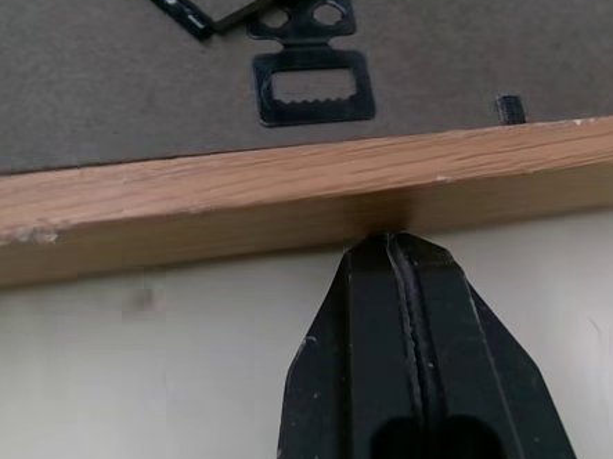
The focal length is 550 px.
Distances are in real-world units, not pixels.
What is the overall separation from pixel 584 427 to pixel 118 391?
0.083 meters

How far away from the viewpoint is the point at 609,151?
0.297ft

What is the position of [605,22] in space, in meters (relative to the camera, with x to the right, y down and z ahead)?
(0.064, -0.044, 0.111)

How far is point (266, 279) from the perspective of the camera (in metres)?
0.099

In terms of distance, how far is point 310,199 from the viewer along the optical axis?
0.273 ft

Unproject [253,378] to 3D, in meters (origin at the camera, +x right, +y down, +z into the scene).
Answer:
(-0.009, 0.027, 0.100)

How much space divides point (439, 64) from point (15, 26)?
0.257 feet

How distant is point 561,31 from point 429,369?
0.084 metres

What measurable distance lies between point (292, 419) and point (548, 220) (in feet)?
0.261

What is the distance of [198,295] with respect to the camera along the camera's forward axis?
0.318 feet

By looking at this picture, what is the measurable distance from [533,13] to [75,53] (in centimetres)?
9.1

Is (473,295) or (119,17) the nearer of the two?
(473,295)

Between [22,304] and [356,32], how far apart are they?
0.079 meters

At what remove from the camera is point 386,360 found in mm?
64

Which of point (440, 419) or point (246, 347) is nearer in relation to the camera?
point (440, 419)

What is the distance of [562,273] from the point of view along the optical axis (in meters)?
0.110

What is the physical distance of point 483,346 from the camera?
0.212 feet

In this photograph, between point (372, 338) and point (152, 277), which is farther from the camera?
point (152, 277)

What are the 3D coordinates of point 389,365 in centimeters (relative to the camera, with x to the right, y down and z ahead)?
(1.0, 1.6, 6.3)

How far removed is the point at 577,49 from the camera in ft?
0.352

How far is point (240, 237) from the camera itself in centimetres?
9.0
